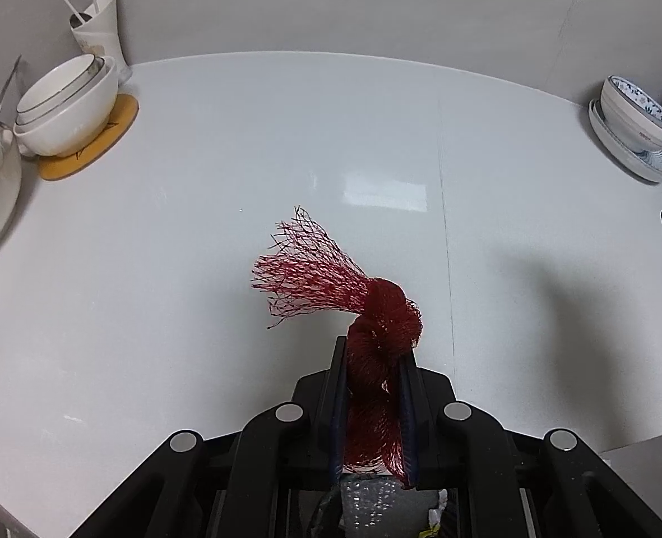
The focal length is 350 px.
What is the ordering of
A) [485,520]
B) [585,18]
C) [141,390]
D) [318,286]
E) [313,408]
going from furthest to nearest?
1. [585,18]
2. [141,390]
3. [318,286]
4. [313,408]
5. [485,520]

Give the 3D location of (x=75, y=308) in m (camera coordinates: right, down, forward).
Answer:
(-0.249, 0.037, 0.264)

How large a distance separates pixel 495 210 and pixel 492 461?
30.8 centimetres

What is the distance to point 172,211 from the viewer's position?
0.32 metres

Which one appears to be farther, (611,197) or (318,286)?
(611,197)

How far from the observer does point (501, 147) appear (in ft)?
1.21

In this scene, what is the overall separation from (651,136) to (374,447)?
1.814 feet

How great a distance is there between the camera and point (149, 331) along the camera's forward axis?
256mm

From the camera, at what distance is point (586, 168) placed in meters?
0.36

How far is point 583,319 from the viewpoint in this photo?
0.843ft

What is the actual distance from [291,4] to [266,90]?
0.16m

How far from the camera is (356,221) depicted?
308 millimetres

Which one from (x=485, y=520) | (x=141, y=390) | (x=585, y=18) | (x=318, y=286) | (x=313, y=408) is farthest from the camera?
(x=585, y=18)

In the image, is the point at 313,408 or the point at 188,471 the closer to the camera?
the point at 188,471

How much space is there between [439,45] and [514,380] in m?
0.48

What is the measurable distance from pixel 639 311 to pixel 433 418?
0.35 metres

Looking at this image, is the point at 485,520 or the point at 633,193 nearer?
the point at 485,520

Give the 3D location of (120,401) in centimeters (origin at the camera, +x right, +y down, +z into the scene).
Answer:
(-17.3, 10.5, 22.6)

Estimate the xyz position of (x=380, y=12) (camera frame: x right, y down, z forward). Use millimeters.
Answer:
(62, -378, 402)

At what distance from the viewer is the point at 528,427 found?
0.704 ft

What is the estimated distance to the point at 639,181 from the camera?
0.36 meters

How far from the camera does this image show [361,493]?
1.515 feet

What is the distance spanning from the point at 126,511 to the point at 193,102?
0.48m
